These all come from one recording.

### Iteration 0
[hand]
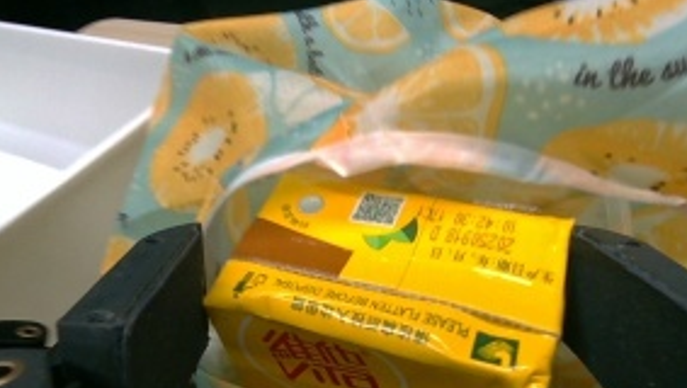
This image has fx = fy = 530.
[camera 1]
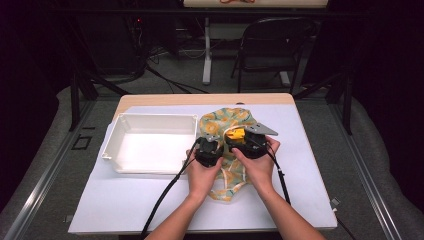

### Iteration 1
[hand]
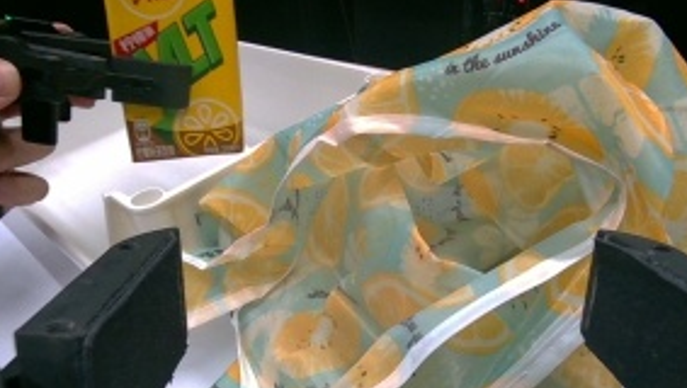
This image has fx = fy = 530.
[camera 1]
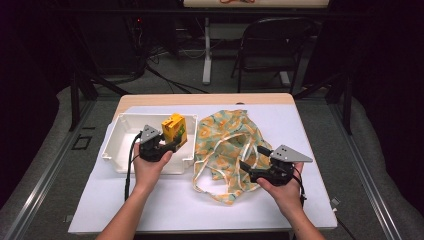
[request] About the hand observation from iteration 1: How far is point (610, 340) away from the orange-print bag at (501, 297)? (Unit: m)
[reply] 0.047 m.
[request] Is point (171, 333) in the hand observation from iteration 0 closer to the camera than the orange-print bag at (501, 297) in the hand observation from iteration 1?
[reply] Yes.
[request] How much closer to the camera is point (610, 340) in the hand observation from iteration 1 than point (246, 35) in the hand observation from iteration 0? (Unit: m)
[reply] 0.090 m.
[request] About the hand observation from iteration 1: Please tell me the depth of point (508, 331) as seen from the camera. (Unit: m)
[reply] 0.147 m.
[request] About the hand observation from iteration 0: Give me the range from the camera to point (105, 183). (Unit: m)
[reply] 0.199 m.
